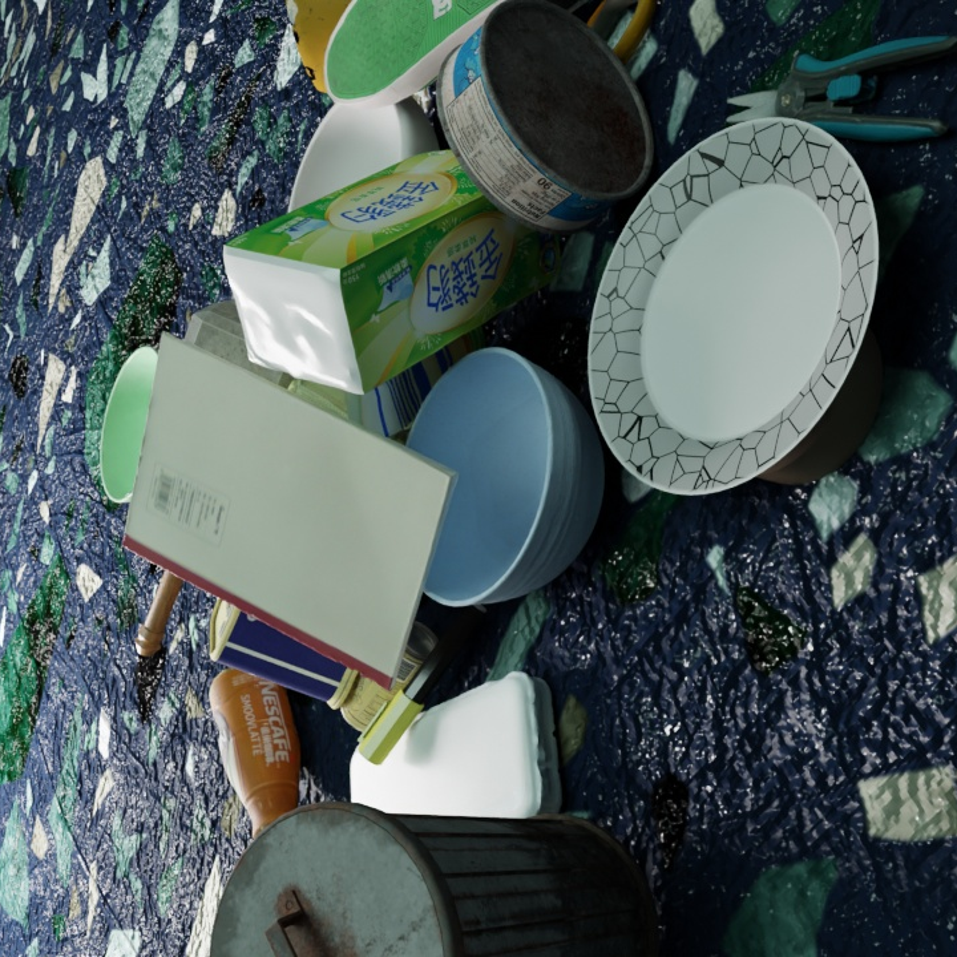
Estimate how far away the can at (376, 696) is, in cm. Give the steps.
Opposite edges: (429, 629), (346, 722)
Actual size across the view ≈ 8.5 cm
Size in the image = √((429 − 346)² + (722 − 629)²) = 125 px
Focal length ≈ 1220 px
Depth = focal length × actual size ÷ size in the image = 1220 × 8.5 ÷ 125 = 83.0 cm
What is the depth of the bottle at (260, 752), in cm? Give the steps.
Opposite edges: (224, 669), (263, 828)
Actual size across the view ≈ 12.5 cm
Size in the image = √((263 − 224)² + (828 − 669)²) = 164 px
Depth = focal length × actual size ÷ size in the image = 1220 × 12.5 ÷ 164 = 93.0 cm
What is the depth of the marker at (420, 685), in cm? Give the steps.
Opposite edges: (482, 609), (364, 759)
Actual size across the view ≈ 12.3 cm
Size in the image = √((482 − 364)² + (759 − 609)²) = 191 px
Depth = focal length × actual size ÷ size in the image = 1220 × 12.3 ÷ 191 = 78.6 cm
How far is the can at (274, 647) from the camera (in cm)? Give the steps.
Opposite edges: (209, 626), (347, 696)
Actual size across the view ≈ 10.9 cm
Size in the image = √((347 − 209)² + (696 − 626)²) = 155 px
Depth = focal length × actual size ÷ size in the image = 1220 × 10.9 ÷ 155 = 85.8 cm
